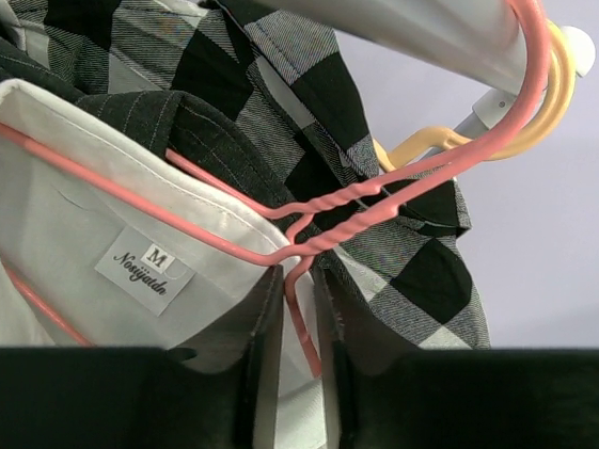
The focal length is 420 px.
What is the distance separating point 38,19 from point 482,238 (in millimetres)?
481

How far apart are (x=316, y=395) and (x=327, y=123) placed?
0.112 meters

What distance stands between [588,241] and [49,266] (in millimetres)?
564

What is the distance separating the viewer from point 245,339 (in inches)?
3.25

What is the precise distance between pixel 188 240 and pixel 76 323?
0.225ft

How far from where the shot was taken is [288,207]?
0.540ft

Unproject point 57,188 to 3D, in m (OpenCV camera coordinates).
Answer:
(-0.096, -0.014, 0.166)

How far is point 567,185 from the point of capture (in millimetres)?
449

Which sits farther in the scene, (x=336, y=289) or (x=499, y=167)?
(x=499, y=167)

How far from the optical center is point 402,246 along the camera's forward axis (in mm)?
229

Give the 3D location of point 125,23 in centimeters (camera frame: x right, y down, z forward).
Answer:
(-9.1, -10.5, 21.8)

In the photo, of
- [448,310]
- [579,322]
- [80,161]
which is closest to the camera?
[80,161]

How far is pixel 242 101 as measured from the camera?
215 mm

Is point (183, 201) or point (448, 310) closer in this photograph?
point (183, 201)

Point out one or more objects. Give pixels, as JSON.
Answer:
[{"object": "pink hanger", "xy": [411, 185]}, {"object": "beige hanger", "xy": [540, 126]}, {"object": "rail", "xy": [390, 9]}]

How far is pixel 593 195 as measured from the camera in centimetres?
45.8

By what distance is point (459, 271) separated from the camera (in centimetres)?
23.2

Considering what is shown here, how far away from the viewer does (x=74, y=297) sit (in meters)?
0.179
